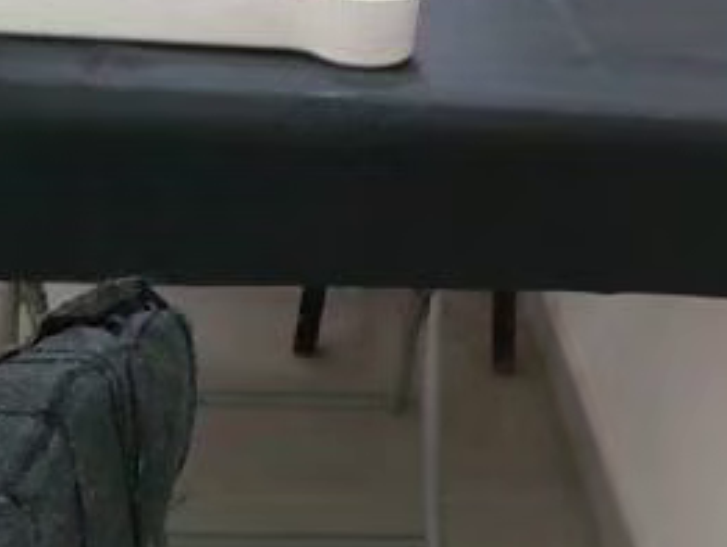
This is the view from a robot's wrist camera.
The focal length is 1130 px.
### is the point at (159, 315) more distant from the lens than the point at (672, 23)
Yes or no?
no

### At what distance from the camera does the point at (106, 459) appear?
approx. 0.09 m

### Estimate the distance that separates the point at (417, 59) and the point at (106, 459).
approx. 0.50 m

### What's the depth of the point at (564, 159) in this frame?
approx. 0.52 m

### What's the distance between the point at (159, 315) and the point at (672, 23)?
approx. 0.61 m

